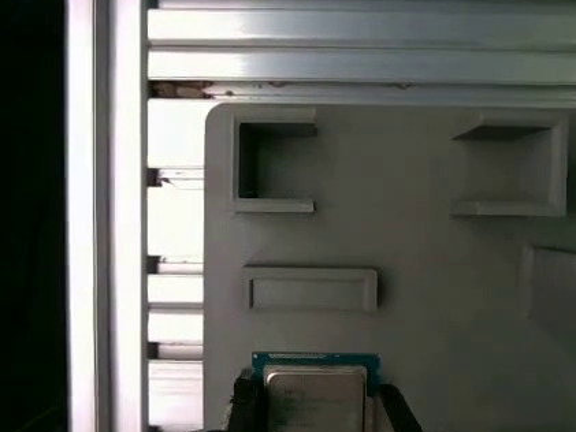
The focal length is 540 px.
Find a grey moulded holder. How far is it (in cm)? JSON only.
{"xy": [512, 152], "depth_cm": 23.5}
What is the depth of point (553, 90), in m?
0.243
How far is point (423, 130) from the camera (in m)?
0.236
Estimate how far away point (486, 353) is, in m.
0.241
